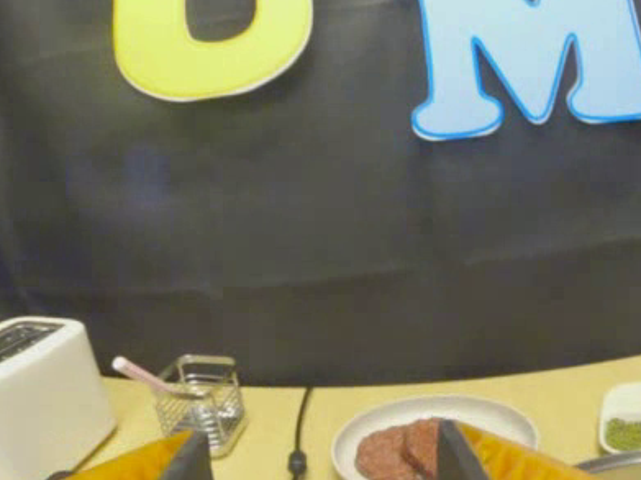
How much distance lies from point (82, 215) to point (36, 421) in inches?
16.16

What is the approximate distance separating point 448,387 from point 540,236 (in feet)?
0.880

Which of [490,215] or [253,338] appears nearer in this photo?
[490,215]

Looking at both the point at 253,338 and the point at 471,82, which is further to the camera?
the point at 253,338

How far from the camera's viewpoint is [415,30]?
2.115ft

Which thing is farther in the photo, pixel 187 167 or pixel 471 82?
pixel 187 167

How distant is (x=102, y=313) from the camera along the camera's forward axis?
0.801 meters

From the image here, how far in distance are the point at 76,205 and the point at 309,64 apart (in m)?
0.442

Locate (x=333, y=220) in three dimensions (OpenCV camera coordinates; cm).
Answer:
(1.8, -3.0, 71.1)

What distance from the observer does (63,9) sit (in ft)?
2.362

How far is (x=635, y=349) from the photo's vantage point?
0.676 metres

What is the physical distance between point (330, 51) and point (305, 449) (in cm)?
58.1

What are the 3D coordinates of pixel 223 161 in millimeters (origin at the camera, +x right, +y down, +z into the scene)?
(-137, -124, 721)

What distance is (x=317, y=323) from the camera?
29.28 inches

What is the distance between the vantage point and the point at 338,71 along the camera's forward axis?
0.672 meters

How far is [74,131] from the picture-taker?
751 millimetres

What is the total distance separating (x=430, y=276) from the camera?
703mm

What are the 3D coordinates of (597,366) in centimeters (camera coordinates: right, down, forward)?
(39.4, 21.8, 66.5)

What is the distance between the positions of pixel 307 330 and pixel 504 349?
0.931 ft

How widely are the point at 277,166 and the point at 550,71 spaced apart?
40.3cm

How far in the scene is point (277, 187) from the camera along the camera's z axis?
0.715 meters
